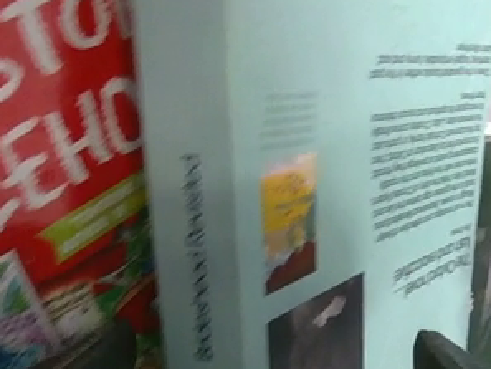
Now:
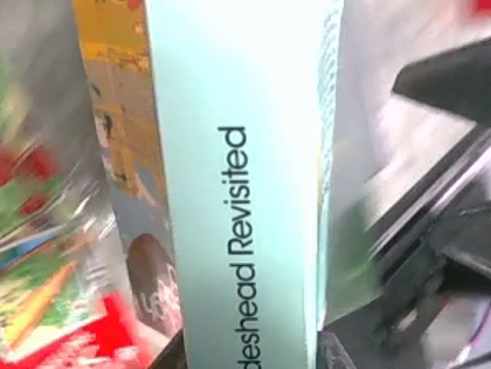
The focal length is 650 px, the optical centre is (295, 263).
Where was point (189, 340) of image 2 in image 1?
moved
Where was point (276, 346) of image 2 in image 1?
moved
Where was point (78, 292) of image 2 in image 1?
out of view
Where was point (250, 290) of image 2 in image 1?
moved
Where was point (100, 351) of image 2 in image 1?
out of view
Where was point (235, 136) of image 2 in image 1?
moved
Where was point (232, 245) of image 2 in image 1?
moved
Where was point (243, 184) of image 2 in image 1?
moved
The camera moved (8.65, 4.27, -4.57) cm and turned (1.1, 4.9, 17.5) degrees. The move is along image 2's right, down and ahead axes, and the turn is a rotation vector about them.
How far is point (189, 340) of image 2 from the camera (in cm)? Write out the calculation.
Same point in image 1: it moved, so can't triangulate
Estimated depth ~ 9.6 cm
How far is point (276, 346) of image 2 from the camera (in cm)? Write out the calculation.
Same point in image 1: it moved, so can't triangulate
Estimated depth ~ 9.8 cm
